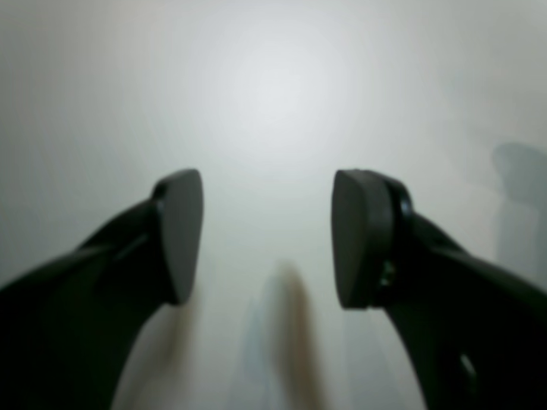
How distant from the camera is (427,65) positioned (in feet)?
0.651

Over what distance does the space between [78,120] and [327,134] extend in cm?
14.3

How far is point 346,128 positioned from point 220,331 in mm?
133

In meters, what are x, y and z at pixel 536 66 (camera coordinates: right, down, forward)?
(0.165, -0.087, 0.203)

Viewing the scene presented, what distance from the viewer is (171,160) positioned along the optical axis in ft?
0.597

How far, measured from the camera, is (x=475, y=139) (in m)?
0.192

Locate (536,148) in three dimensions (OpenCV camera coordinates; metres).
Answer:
(0.157, -0.034, 0.193)

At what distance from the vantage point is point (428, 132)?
19.1 cm

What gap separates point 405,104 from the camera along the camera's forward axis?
7.63 inches

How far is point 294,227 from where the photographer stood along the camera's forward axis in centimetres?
17.8

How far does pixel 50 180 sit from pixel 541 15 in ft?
1.044

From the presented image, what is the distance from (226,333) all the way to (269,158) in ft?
0.319

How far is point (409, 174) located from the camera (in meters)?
0.186

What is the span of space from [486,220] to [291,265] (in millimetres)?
114

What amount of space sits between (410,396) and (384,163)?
0.408ft

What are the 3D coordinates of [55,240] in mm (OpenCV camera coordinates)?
(-117, 19, 172)

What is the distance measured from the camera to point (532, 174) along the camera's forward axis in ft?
0.624

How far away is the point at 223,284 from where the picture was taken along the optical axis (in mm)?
171
